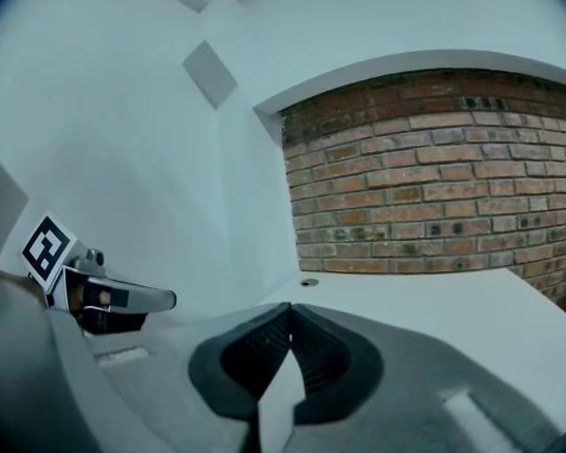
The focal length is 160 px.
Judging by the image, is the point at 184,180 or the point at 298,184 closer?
the point at 184,180

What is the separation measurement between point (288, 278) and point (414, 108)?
774 millimetres

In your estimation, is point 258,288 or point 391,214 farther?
point 258,288

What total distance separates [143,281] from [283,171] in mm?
616

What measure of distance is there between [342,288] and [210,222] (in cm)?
49.8

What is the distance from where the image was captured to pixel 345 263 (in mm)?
567

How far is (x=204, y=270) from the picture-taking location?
1.654 feet

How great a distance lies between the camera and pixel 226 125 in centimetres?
52.6

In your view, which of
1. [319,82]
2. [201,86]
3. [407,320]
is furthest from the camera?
[201,86]

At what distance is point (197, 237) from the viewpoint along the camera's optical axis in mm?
497

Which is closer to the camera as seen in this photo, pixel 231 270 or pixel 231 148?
pixel 231 148

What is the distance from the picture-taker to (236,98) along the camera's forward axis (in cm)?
49.1

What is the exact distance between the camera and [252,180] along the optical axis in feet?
1.679

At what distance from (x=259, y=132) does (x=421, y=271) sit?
2.508 ft

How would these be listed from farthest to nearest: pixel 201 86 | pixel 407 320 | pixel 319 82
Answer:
pixel 201 86
pixel 319 82
pixel 407 320

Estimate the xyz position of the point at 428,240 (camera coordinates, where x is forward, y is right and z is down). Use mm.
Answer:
(408, 469, 45)

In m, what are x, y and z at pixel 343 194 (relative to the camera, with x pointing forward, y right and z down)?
(0.541, 0.216, -0.113)

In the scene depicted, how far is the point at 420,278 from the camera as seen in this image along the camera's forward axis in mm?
408

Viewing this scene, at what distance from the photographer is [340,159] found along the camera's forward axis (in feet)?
1.741

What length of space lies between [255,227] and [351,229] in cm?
33.5

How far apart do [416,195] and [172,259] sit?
2.563 ft

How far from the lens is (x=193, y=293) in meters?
0.467

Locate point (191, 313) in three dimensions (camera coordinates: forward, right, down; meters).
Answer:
(0.450, -0.302, 0.285)
